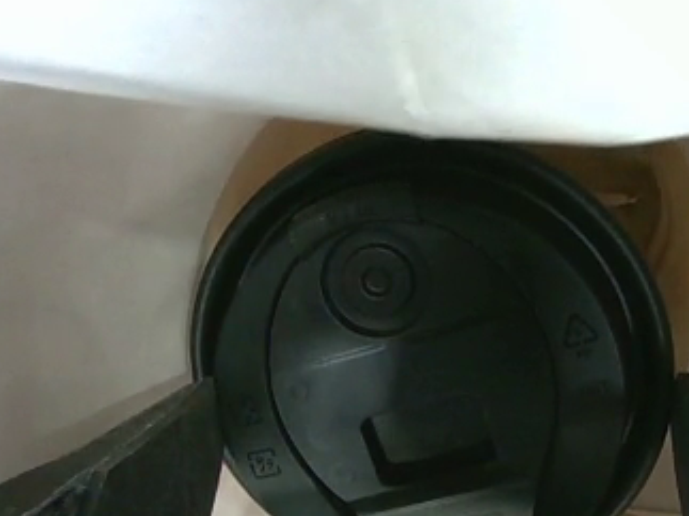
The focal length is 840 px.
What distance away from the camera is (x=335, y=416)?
145mm

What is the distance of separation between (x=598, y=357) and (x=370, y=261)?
0.041m

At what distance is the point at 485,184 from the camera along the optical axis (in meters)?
0.134

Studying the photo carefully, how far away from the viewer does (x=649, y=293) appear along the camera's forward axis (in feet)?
0.440

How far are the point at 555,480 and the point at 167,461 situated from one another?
2.51 inches

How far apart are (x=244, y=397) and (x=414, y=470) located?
32 millimetres

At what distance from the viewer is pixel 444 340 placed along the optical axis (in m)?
0.139

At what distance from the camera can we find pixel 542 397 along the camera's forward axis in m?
0.137

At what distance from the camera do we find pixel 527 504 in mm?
141

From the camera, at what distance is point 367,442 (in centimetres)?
14.5

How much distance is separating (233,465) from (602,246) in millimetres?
75

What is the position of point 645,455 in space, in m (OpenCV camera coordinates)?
(0.052, 0.034, 0.138)

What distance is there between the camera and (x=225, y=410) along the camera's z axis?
149mm

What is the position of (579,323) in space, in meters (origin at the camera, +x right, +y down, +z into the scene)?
(0.039, 0.011, 0.133)

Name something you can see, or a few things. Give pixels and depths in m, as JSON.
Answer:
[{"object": "takeout coffee", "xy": [434, 365], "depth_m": 0.140}]
